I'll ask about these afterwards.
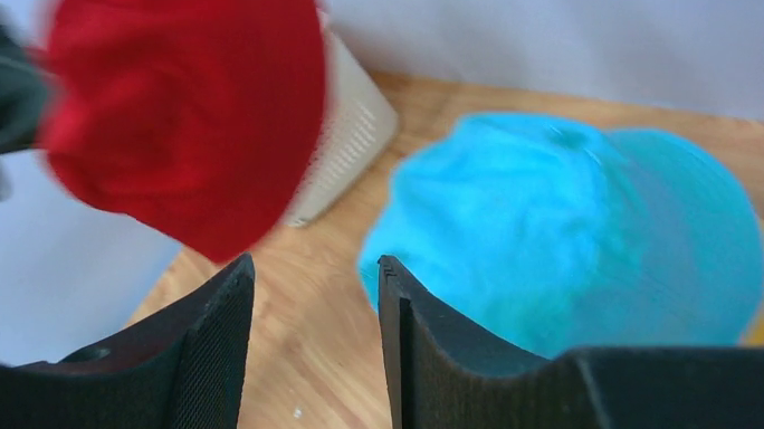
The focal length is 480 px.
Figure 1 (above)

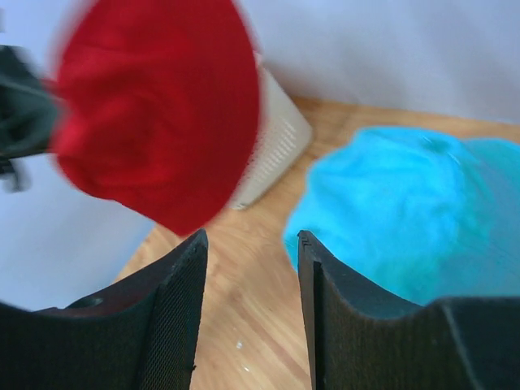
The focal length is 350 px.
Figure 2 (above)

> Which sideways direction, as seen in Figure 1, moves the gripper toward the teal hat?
Right.
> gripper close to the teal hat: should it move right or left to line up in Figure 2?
Right.
